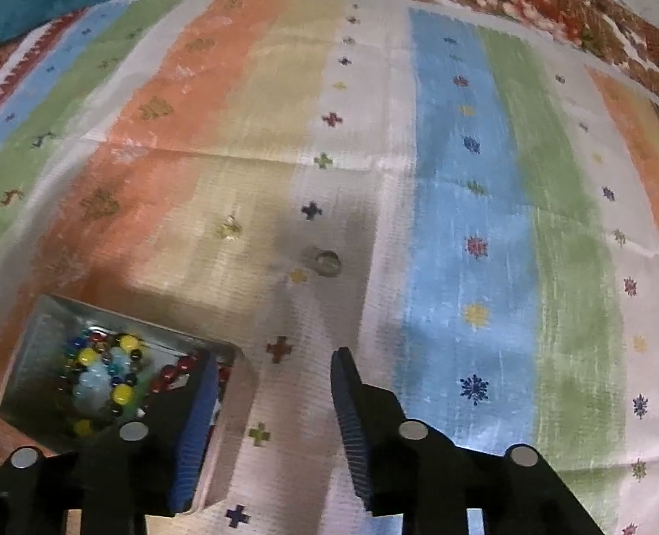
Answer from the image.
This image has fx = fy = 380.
what depth is the small metal tin at (x=49, y=325) at
Roughly is fine.
Roughly 0.19 metres.
delta depth the spot at pixel (x=306, y=22) vs the spot at pixel (x=474, y=525)? Roughly is fine.
Estimated 0.26 metres.
Would you say the spot at pixel (x=43, y=169) lies more than 0.1 metres from where the camera is? Yes or no?
yes
